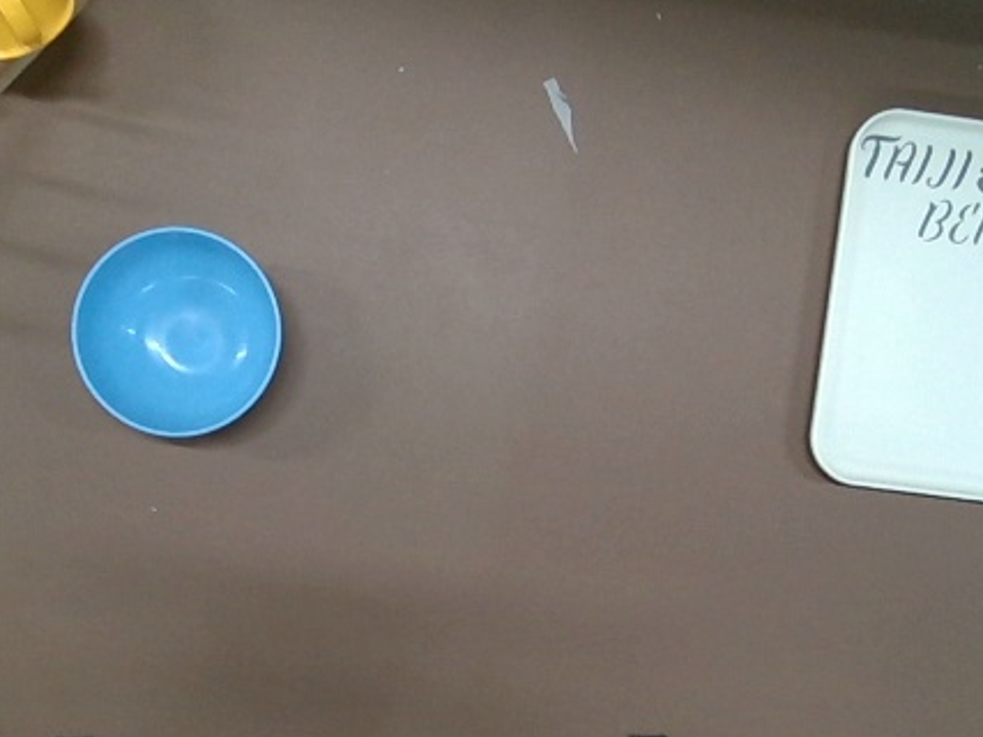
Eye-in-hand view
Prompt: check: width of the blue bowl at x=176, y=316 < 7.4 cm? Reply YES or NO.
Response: NO

